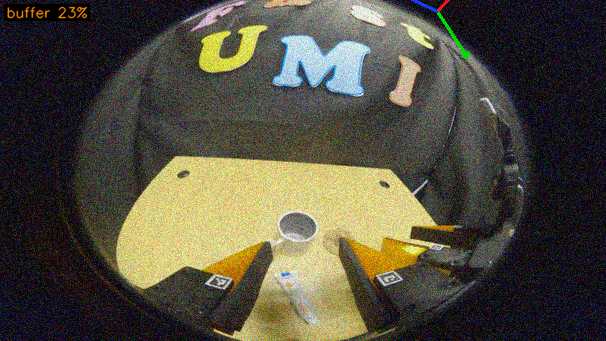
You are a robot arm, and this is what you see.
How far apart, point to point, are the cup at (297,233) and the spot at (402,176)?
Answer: 76.6cm
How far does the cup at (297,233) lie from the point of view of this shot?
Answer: 34.8cm
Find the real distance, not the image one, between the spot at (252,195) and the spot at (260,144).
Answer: 27.1cm
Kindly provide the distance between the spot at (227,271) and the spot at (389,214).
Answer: 53.7cm
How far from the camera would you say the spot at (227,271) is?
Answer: 7.3cm
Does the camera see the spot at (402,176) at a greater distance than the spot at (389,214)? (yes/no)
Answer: yes
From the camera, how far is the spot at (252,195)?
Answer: 45.6cm
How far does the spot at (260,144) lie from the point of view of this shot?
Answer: 61.8cm
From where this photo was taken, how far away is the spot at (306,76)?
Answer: 44.7cm
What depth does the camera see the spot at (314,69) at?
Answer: 42.9cm
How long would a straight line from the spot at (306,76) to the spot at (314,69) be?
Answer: 4.4cm
